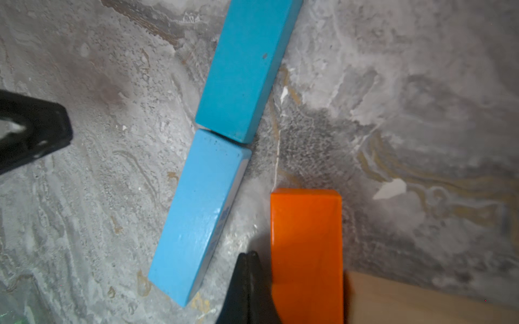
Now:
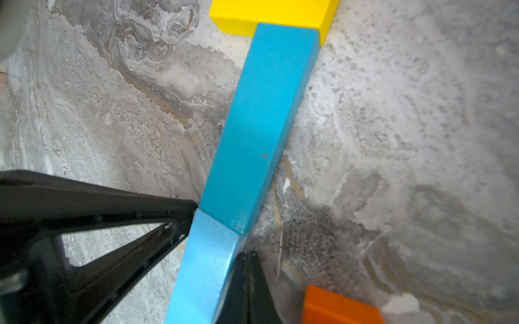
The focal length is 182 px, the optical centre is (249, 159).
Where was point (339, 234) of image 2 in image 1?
[335, 134]
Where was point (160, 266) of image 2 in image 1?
[150, 198]
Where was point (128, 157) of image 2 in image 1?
[110, 89]
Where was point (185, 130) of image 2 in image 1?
[175, 51]
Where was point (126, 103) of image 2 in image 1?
[106, 30]
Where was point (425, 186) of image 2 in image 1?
[417, 76]
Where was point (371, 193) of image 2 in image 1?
[367, 89]
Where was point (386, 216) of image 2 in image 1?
[380, 109]
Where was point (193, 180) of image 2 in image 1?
[186, 103]
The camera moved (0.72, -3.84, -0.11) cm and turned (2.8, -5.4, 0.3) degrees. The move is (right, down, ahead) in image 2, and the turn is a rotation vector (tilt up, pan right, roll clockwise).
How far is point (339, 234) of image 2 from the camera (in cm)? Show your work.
Same point in image 1: (335, 134)
Lens distortion: small
Corrected for the turn = (335, 134) rotated by (-2.8, 5.4, -0.3) degrees = (356, 141)
Disparity in y = 141 - 234 = -93 px
Pixels from centre = 141 - 159 = -18 px
Depth = (focal length * move down - pixels from centre * move ahead) / disparity = (182 * (-3.84) - (-18) * (-0.11)) / (-93) = (-698.88 - 1.98) / (-93) = -700.86 / (-93) = 7.5 cm
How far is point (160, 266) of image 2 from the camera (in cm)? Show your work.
Same point in image 1: (150, 198)
Lens distortion: small, but non-square pixels can throw off triangulation
Depth by eye: about 12.5 cm
